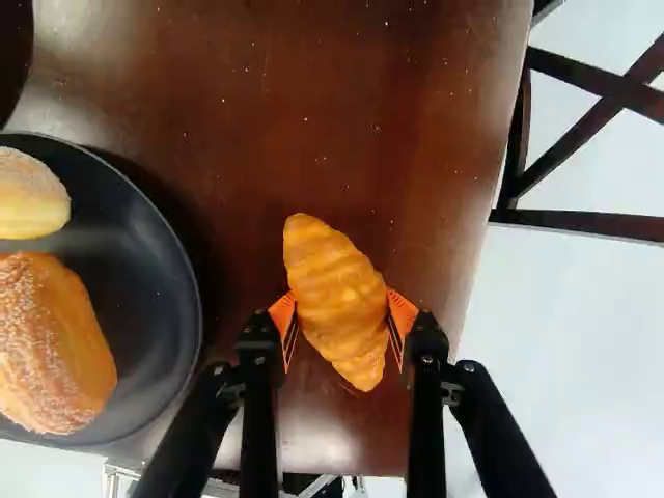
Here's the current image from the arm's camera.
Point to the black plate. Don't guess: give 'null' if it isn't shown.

(156, 281)

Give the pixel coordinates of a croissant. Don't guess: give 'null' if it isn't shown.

(334, 301)

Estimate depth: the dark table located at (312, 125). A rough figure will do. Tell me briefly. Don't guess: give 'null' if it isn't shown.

Estimated at 7 inches.

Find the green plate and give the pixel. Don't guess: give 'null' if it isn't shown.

null

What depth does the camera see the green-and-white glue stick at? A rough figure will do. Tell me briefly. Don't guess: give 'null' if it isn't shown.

null

